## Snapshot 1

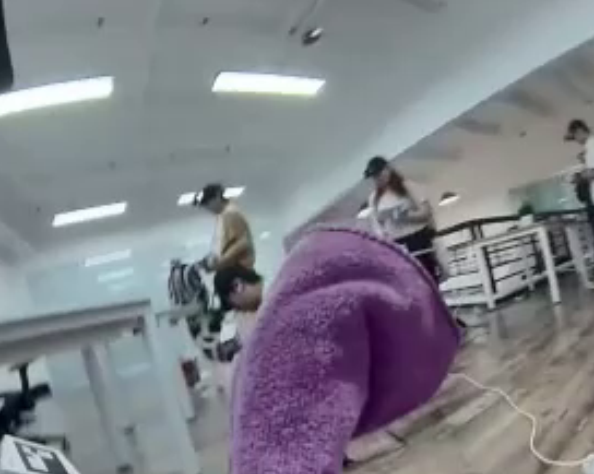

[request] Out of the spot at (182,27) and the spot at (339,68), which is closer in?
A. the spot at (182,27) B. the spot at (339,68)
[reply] A. the spot at (182,27)
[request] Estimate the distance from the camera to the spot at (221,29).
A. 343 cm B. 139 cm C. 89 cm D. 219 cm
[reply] A. 343 cm
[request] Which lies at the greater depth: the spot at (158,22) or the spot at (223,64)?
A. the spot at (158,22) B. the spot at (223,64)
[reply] B. the spot at (223,64)
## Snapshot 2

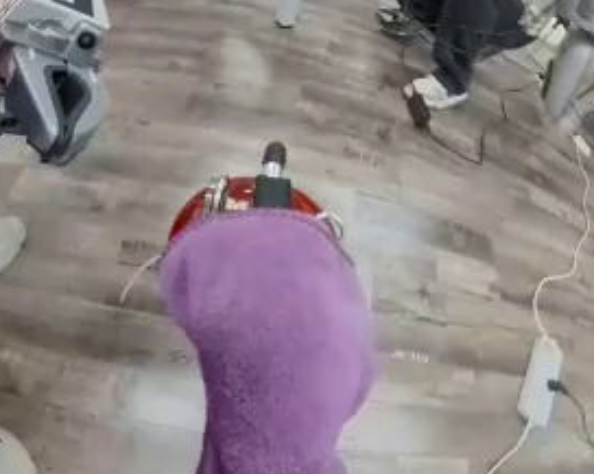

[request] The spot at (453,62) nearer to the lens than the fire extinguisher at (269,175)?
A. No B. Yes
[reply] A. No
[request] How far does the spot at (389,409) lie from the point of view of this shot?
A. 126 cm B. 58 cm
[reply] B. 58 cm
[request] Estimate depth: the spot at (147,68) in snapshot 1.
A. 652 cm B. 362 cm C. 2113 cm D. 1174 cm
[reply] B. 362 cm
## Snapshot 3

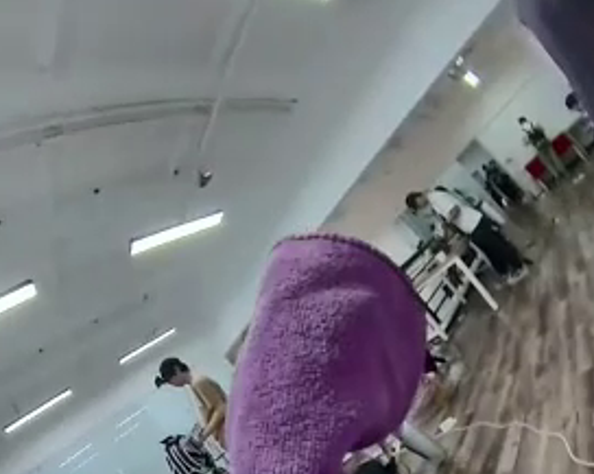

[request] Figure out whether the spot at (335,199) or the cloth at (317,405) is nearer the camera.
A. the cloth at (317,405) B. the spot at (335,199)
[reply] A. the cloth at (317,405)
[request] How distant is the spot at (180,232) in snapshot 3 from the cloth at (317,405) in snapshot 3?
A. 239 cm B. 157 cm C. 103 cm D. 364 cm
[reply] D. 364 cm
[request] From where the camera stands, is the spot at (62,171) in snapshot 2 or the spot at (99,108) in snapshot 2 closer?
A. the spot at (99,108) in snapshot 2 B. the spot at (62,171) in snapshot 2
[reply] A. the spot at (99,108) in snapshot 2
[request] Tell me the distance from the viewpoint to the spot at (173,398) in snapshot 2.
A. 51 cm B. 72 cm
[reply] A. 51 cm
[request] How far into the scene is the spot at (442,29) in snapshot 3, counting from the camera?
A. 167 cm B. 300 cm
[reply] B. 300 cm
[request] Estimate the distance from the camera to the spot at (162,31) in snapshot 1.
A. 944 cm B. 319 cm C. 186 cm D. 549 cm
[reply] B. 319 cm
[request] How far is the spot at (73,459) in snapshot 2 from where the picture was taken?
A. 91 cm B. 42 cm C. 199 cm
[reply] B. 42 cm
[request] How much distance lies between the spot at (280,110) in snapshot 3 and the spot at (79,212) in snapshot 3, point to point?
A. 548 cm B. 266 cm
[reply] B. 266 cm
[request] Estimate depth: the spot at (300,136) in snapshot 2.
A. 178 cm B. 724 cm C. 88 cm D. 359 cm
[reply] C. 88 cm
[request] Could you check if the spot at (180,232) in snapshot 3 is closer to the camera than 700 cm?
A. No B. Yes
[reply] B. Yes
